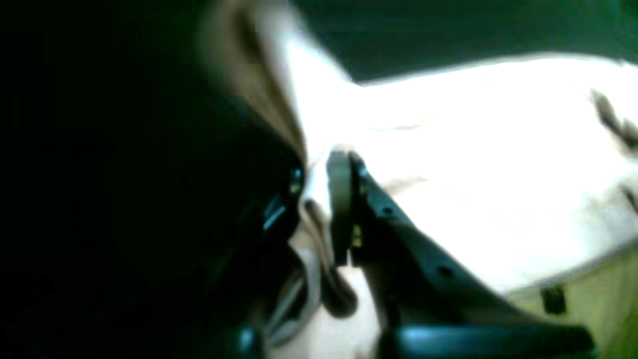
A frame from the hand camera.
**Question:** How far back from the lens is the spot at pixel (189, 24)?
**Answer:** 17.8 cm

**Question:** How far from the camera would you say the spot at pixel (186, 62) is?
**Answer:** 17.5 cm

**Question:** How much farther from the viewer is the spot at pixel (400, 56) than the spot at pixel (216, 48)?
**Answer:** 3.4 cm

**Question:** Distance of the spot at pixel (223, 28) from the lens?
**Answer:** 18.1 cm

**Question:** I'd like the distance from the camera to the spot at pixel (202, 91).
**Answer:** 17.3 cm

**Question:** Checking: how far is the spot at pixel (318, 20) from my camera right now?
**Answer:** 20.2 cm

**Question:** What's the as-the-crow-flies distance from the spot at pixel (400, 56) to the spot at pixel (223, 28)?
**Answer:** 13.1 cm

